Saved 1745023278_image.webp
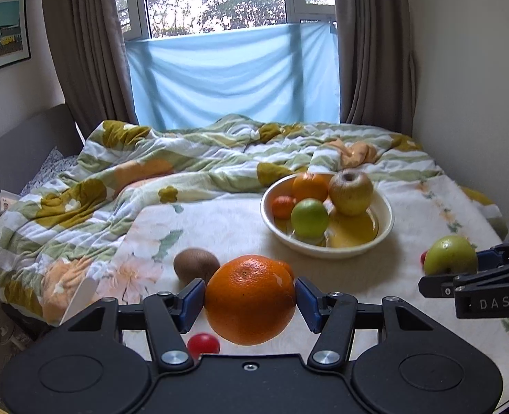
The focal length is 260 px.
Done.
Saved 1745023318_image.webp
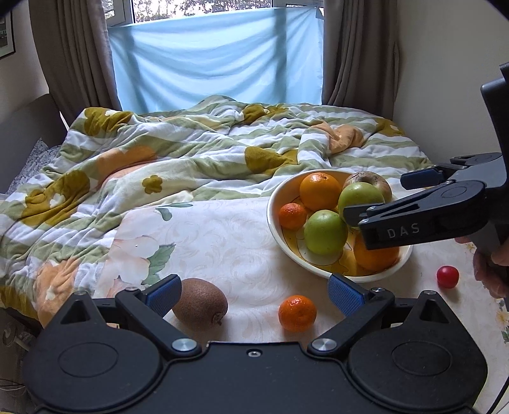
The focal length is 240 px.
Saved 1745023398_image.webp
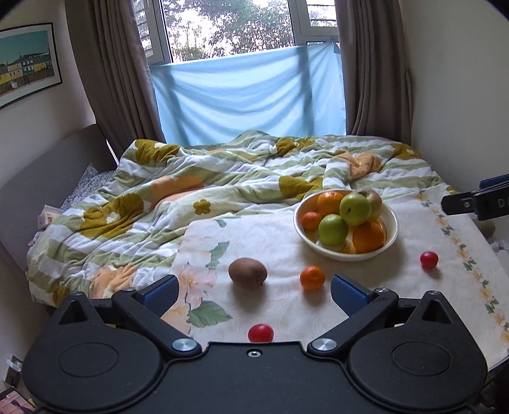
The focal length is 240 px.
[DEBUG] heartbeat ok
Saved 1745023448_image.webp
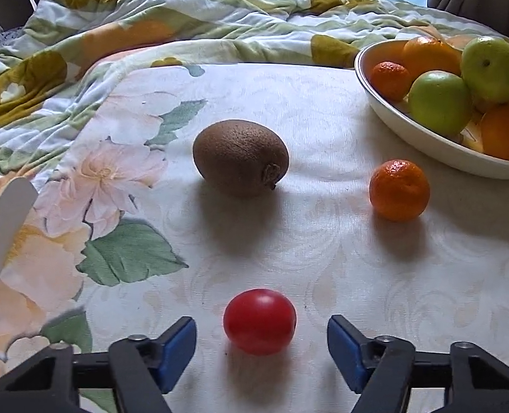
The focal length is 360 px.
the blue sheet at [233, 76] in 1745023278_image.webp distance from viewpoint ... 1.4 m
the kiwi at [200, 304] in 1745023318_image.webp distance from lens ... 0.2 m
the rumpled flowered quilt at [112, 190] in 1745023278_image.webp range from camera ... 0.9 m
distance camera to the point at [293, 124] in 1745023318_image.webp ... 0.9 m
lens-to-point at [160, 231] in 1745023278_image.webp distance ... 0.4 m
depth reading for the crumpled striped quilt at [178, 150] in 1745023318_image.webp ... 0.8 m
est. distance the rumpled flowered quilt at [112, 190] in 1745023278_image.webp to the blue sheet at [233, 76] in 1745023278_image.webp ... 1.0 m
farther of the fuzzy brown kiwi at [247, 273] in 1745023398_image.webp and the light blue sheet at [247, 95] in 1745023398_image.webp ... the light blue sheet
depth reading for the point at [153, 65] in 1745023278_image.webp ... 1.4 m
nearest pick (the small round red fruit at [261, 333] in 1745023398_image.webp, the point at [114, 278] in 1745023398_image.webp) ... the small round red fruit at [261, 333] in 1745023398_image.webp
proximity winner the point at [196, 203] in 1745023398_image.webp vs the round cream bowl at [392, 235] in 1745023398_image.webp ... the round cream bowl at [392, 235] in 1745023398_image.webp
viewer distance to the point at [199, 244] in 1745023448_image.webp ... 0.2 m
